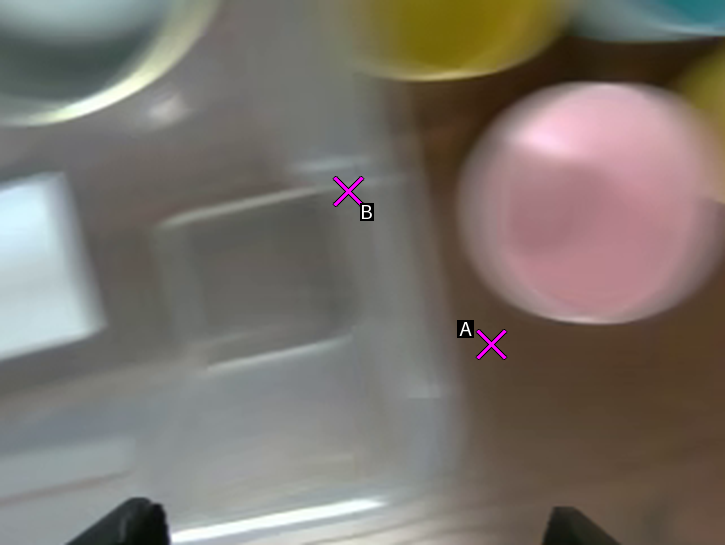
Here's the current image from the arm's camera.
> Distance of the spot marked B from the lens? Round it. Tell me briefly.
Looks like 32 centimeters.
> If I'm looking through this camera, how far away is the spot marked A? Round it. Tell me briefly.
Maybe 33 centimeters.
